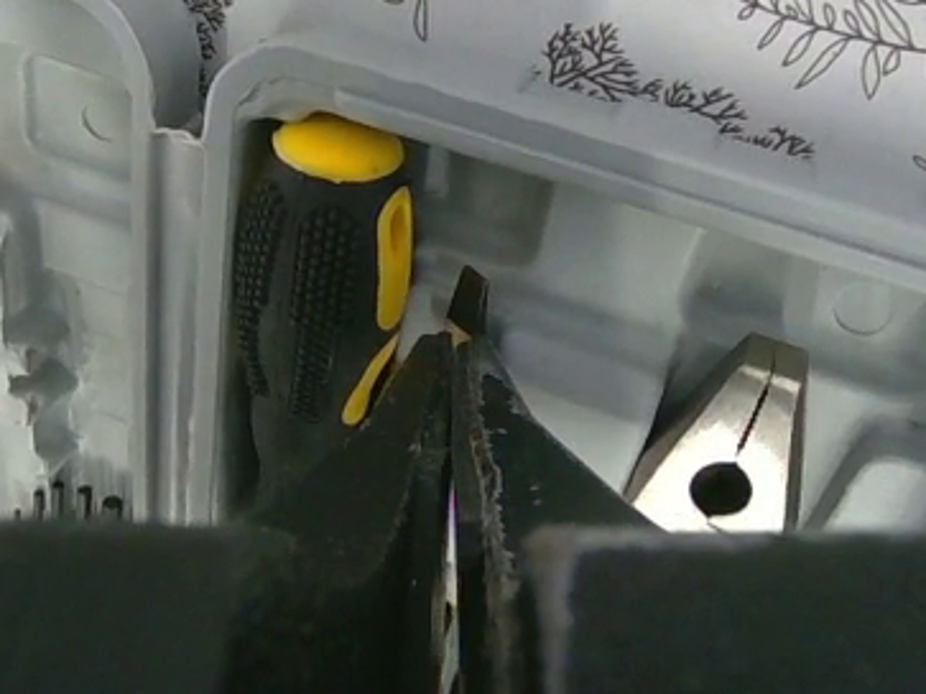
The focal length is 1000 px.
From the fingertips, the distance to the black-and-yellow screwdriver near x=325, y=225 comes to 29 millimeters.
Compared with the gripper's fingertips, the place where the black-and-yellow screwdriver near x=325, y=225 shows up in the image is higher.
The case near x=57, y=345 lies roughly 85 millimeters from the fingertips.
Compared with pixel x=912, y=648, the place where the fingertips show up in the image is higher.
